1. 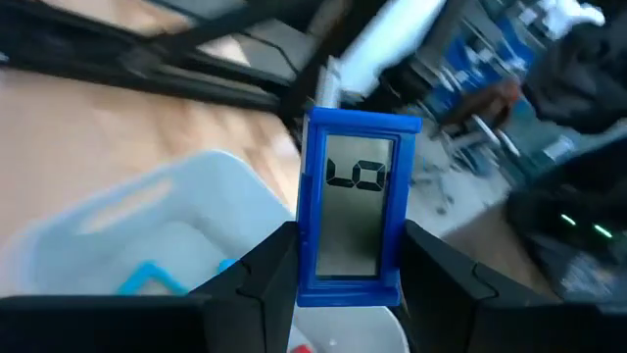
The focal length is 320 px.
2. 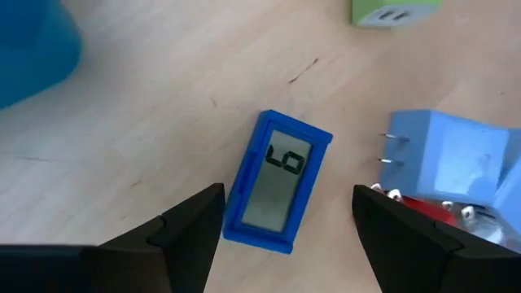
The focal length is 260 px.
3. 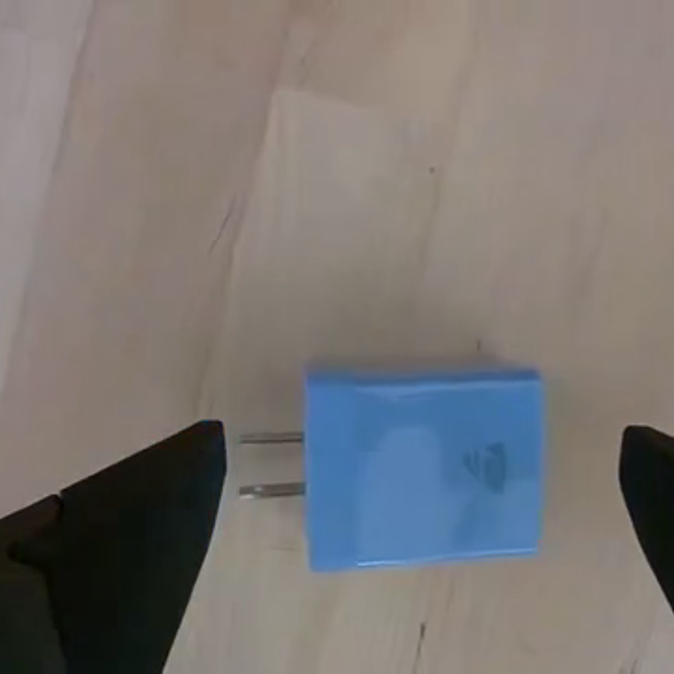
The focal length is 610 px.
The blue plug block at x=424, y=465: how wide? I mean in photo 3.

approx. 2.1 inches

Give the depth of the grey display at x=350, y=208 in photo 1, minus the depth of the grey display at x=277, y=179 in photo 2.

-1.2 inches

